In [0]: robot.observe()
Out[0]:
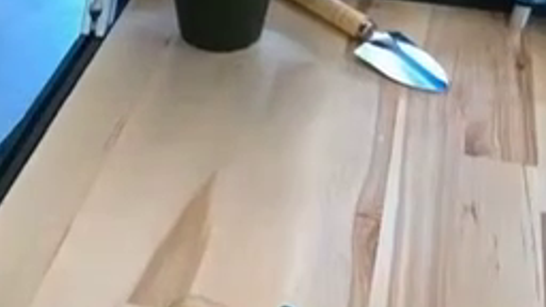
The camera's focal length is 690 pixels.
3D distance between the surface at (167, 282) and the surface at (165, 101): 16.4 centimeters
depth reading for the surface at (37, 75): 187.6 centimeters
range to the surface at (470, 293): 39.6 centimeters
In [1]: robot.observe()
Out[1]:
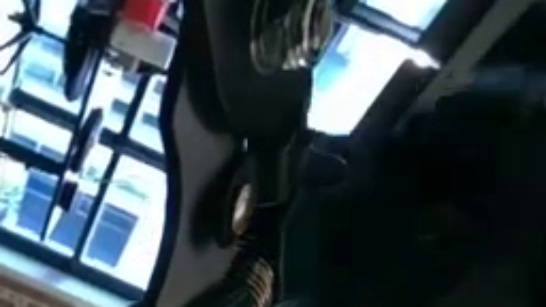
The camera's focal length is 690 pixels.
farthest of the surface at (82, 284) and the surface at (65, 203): the surface at (82, 284)
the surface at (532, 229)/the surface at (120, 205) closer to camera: the surface at (532, 229)
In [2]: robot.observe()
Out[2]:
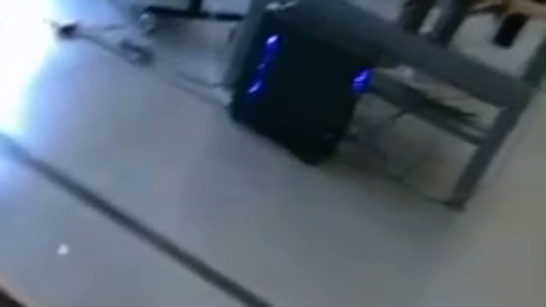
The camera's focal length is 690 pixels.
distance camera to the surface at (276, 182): 294.5 centimeters
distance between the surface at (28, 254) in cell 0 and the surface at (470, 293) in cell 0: 24.8 centimeters
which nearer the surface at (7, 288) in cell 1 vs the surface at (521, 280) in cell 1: the surface at (521, 280) in cell 1
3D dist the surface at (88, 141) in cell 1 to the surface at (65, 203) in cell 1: 41.6 centimeters
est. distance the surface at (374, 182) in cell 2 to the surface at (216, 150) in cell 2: 75.9 centimeters
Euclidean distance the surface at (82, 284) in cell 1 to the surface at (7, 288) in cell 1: 56.4 centimeters
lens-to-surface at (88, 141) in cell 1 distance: 288.5 centimeters
